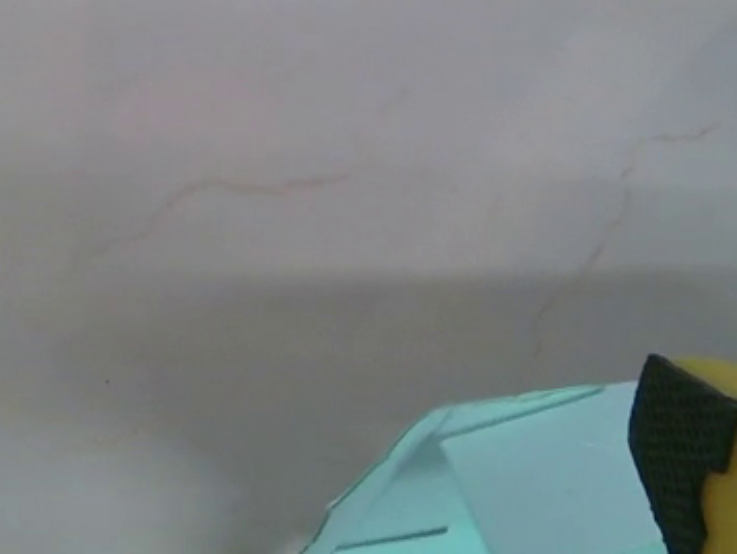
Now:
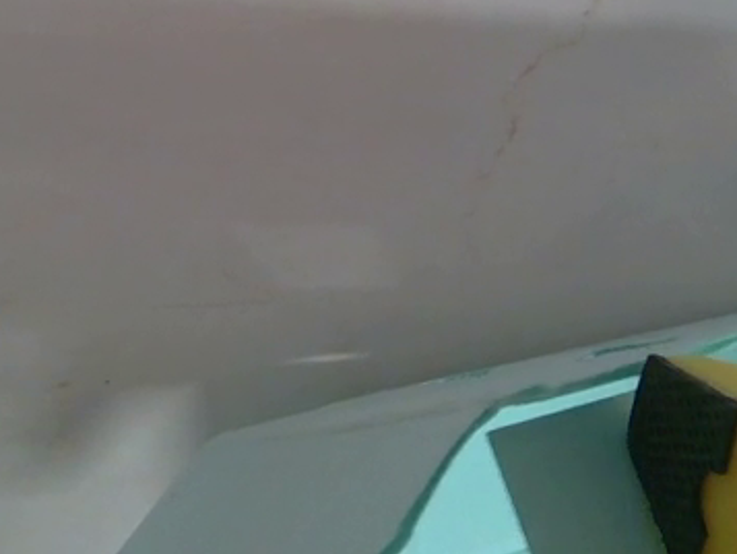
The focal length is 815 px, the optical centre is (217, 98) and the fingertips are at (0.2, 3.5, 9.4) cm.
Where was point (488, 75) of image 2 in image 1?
[514, 311]
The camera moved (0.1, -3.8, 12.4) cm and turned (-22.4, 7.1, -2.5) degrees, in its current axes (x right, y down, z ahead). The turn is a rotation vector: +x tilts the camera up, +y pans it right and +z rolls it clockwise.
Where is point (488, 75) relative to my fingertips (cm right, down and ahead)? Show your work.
Match in image 1: (514, 311)
Lens distortion: small
With the camera's turn undone = (514, 311) rotated by (22.4, -7.1, 2.5) degrees = (395, -5)
Parallax in x = 395 - 488 = -93 px
Pixels from centre = 395 - 217 = 178 px
Depth = (focal length · move right - pixels from centre · move ahead) / parallax = (815 · 0.1 - 178 · 12.4) / (-93) = (81.5 - 2207.2) / (-93) = -2125.7 / (-93) = 22.9 cm
Right of the camera = (x - centre x) · depth / focal length = (488 - 217) · 22.9 / 815 = 7.6 cm
Down from the camera = (y - centre y) · depth / focal length = (75 - 98) · 22.9 / 815 = -0.6 cm
From the fingertips = (right, down, depth) - fingertips = (7.6, -0.6, 22.9) - (0.2, 3.5, 9.4) = (7.4, -4.1, 13.5) cm
Would the fingertips close on that exact spot? no
